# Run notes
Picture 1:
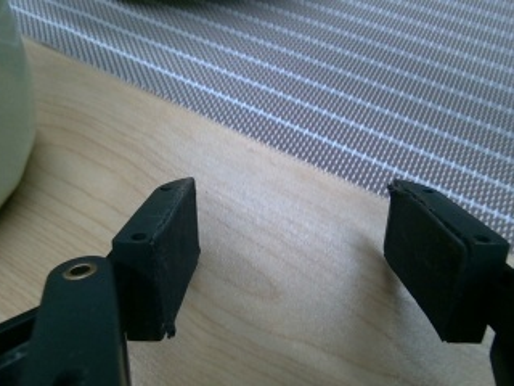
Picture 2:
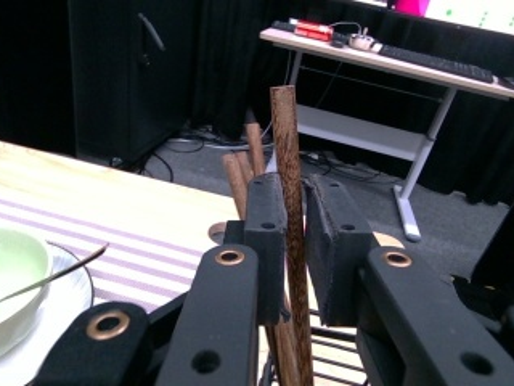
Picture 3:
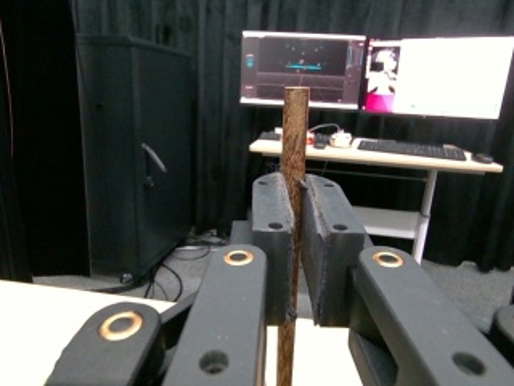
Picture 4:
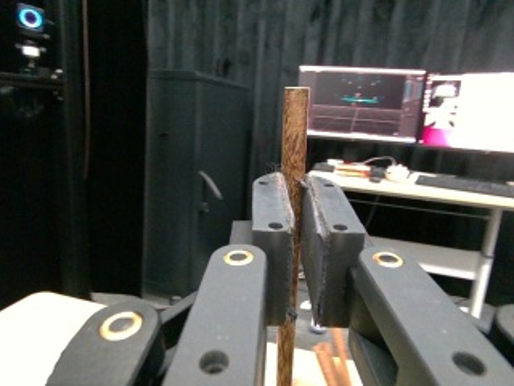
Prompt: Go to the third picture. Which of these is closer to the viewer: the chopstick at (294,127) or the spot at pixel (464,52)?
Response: The chopstick at (294,127)

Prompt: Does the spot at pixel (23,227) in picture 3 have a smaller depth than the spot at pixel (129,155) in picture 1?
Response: No

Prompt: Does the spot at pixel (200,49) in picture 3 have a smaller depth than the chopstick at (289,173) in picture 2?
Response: No

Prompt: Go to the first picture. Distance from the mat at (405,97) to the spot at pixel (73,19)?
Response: 16.0 centimeters

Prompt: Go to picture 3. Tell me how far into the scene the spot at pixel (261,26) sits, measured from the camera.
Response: 188.2 centimeters

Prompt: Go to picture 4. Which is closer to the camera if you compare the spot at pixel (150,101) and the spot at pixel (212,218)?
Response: The spot at pixel (150,101)

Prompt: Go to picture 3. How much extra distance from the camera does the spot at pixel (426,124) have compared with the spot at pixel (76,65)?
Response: 57.8 centimeters

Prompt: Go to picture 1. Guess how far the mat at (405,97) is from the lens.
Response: 14.4 centimeters

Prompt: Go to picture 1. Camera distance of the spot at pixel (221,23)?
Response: 16.9 centimeters

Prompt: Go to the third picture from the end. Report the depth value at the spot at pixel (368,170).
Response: 216.3 centimeters

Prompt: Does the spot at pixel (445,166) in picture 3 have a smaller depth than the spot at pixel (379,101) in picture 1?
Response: No

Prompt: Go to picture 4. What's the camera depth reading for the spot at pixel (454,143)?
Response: 158.9 centimeters

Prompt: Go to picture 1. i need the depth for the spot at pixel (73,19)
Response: 17.1 centimeters

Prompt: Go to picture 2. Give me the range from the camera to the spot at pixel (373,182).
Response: 205.4 centimeters

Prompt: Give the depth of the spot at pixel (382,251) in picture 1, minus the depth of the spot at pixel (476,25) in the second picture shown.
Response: -128.2 centimeters

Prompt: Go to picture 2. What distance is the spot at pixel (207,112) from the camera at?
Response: 217.6 centimeters

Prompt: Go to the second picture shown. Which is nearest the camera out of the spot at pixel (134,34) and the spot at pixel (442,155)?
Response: The spot at pixel (134,34)

